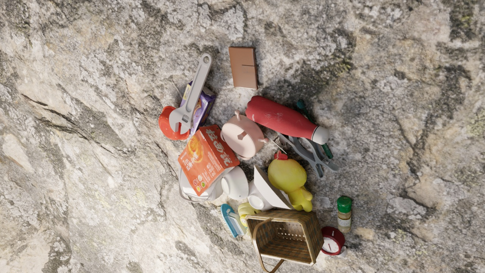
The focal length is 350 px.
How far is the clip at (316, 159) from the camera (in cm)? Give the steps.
Edge pixels: (288, 136), (323, 175)
True size parallel to the image plane ≈ 14.5 cm
Apparent size = √((323 − 288)² + (175 − 136)²) = 52 px
Distance from the camera = focal length × true size ÷ apparent size = 350 × 14.5 ÷ 52 = 97.6 cm
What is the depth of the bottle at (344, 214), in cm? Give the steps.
Edge pixels: (344, 195), (344, 232)
True size parallel to the image plane ≈ 10.9 cm
Apparent size = 232 − 195 = 37 px
Distance from the camera = focal length × true size ÷ apparent size = 350 × 10.9 ÷ 37 = 103.1 cm
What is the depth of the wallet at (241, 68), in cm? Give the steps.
Edge pixels: (241, 47), (245, 88)
True size parallel to the image plane ≈ 11.8 cm
Apparent size = √((245 − 241)² + (88 − 47)²) = 41 px
Distance from the camera = focal length × true size ÷ apparent size = 350 × 11.8 ÷ 41 = 100.7 cm
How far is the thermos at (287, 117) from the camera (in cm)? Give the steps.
Edge pixels: (247, 104), (329, 138)
True size parallel to the image plane ≈ 24.1 cm
Apparent size = √((329 − 247)² + (138 − 104)²) = 89 px
Distance from the camera = focal length × true size ÷ apparent size = 350 × 24.1 ÷ 89 = 94.8 cm
